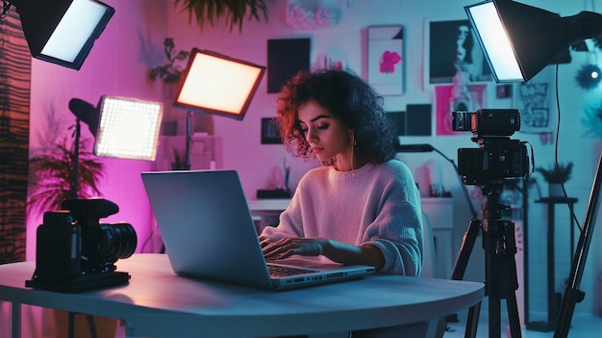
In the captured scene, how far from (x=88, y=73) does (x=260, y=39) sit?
1.43 m

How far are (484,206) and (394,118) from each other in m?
2.67

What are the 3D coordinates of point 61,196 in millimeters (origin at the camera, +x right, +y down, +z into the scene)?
(-1220, 142, 3396)

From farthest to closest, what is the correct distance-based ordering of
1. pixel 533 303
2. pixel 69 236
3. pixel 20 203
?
pixel 533 303
pixel 20 203
pixel 69 236

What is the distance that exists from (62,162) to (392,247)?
2340mm

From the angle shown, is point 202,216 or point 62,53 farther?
point 62,53

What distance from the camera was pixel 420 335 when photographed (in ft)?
4.42

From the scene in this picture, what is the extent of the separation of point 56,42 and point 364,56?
305cm

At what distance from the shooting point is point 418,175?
15.4 feet

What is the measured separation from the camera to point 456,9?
15.3 ft

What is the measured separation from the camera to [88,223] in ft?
4.59

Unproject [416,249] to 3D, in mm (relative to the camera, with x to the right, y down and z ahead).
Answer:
(304, 212, 1751)

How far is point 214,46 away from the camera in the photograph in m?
5.07

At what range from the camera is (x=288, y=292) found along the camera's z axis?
126cm

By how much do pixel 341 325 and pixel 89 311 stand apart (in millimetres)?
482

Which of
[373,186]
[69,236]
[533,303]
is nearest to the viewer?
[69,236]

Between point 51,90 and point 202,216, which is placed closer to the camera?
point 202,216

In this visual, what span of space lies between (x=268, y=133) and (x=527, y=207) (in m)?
1.89

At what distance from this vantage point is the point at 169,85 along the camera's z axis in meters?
5.04

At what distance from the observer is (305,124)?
6.81 feet

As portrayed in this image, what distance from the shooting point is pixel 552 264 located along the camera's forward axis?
4.11 meters

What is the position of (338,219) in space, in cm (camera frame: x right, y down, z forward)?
(12, 16, 212)

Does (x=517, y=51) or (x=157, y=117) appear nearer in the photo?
(x=517, y=51)
